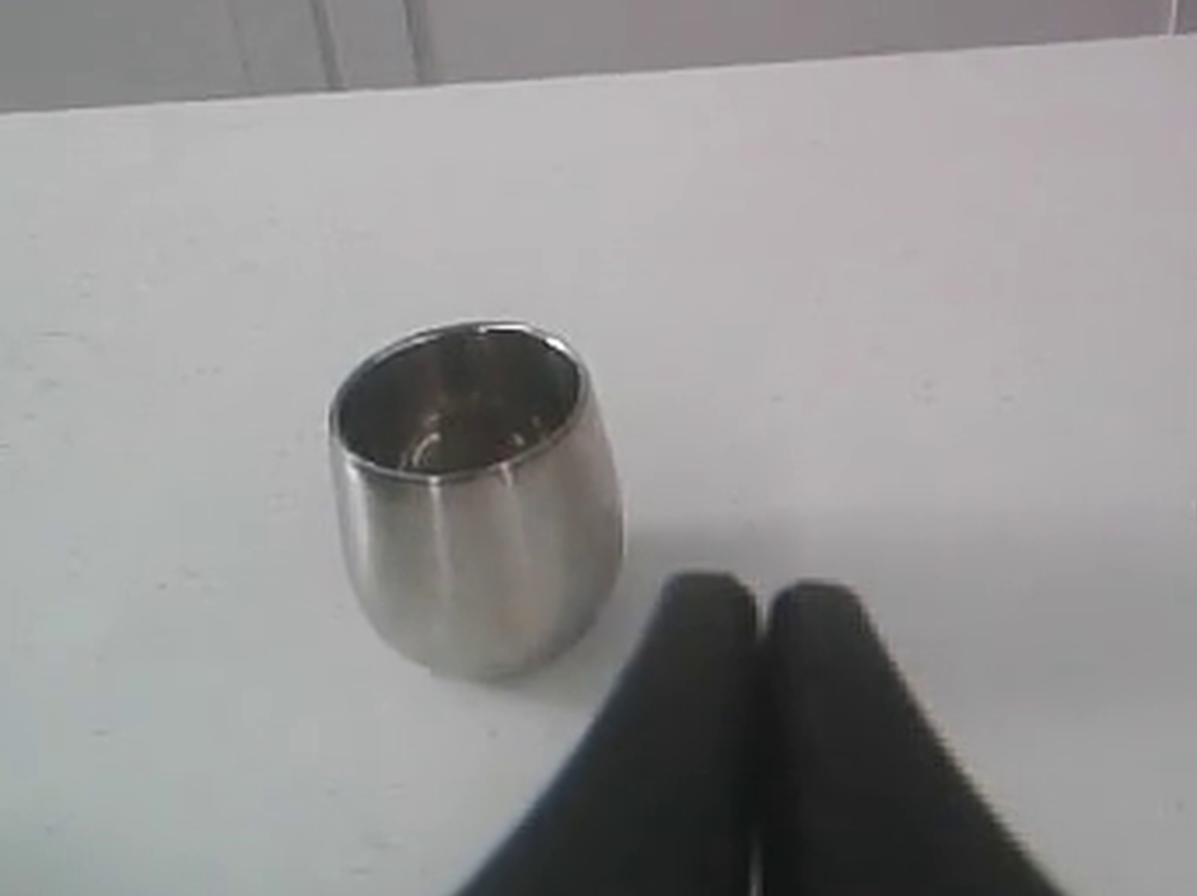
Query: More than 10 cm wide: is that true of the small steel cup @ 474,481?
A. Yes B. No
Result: B. No
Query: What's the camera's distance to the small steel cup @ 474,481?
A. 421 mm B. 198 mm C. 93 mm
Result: A. 421 mm
